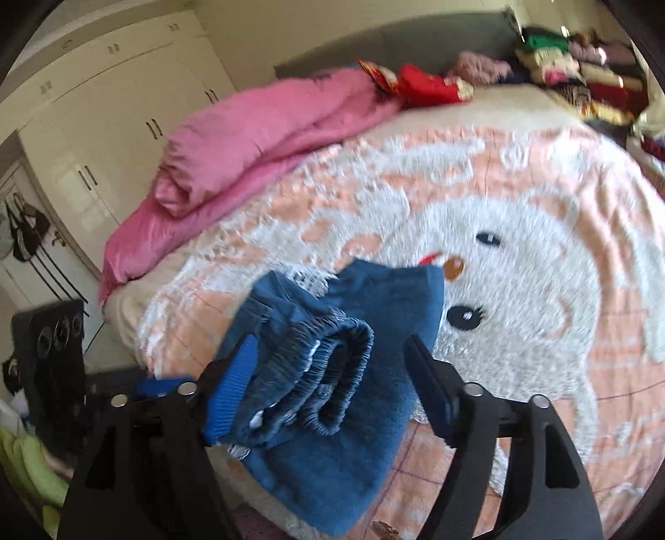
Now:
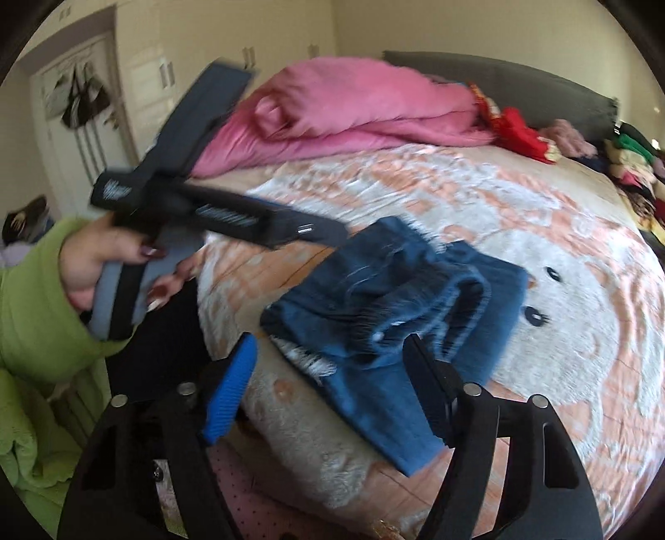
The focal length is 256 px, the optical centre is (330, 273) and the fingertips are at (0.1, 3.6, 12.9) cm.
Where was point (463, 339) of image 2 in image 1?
[348, 400]
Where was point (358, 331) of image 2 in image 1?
[236, 424]
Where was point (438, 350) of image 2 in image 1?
[318, 424]
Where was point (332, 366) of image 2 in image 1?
[246, 449]
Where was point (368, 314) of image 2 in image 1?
[240, 406]
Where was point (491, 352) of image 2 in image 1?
[400, 397]
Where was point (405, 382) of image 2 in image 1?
[312, 449]
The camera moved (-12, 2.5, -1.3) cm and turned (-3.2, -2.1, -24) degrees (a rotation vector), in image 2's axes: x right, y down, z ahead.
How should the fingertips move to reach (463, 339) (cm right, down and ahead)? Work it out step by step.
Match in image 1: (348, 400)
Lens distortion: too large to triangulate
Depth ~ 19.1 cm
Right of the camera ~ 11.3 cm
Down from the camera ~ 5.7 cm
Offset = (right, down, depth) - fingertips = (11.3, 5.7, 19.1) - (0.1, 3.6, 12.9) = (11.2, 2.1, 6.2) cm
Between the fingers? no
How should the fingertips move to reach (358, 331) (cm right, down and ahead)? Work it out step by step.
Match in image 1: (236, 424)
Lens distortion: too large to triangulate
Depth ~ 17.6 cm
Right of the camera = (x - centre x) * depth / focal length = (358 - 330) * 17.6 / 256 = 1.9 cm
Down from the camera = (y - centre y) * depth / focal length = (331 - 273) * 17.6 / 256 = 4.0 cm
Offset = (right, down, depth) - fingertips = (1.9, 4.0, 17.6) - (0.1, 3.6, 12.9) = (1.8, 0.4, 4.7) cm
Between the fingers? no
